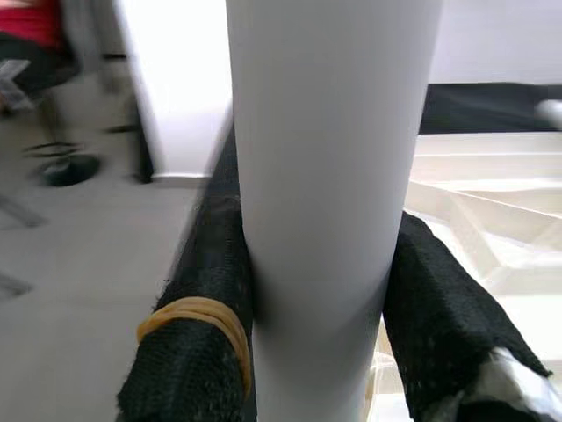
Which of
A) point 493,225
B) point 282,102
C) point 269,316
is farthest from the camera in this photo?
point 493,225

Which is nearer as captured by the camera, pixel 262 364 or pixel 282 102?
pixel 282 102

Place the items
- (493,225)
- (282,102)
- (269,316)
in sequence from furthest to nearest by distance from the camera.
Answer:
(493,225) > (269,316) > (282,102)

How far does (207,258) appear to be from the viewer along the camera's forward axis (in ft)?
0.223

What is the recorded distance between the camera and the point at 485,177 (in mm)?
391

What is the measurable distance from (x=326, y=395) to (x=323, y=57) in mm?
77

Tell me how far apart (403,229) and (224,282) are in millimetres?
41

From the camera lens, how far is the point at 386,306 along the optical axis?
0.260ft

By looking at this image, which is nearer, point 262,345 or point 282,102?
point 282,102

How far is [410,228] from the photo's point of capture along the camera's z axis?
3.08 inches

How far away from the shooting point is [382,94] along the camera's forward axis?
5.4 centimetres

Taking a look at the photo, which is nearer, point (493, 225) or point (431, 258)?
point (431, 258)

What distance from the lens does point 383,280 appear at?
0.073 meters

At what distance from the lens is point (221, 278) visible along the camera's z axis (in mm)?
64

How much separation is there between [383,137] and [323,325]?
4.0cm

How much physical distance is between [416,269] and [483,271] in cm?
23.4

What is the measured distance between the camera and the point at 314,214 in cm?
6.1

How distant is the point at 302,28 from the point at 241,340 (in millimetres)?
48

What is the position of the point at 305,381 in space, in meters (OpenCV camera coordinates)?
(0.006, 0.043, 0.085)

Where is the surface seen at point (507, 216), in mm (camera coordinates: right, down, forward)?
(185, 11, 291)

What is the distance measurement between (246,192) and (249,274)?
0.018 m

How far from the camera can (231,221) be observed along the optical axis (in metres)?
0.079

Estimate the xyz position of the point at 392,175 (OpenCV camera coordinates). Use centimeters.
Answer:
(1.9, -0.5, 6.1)
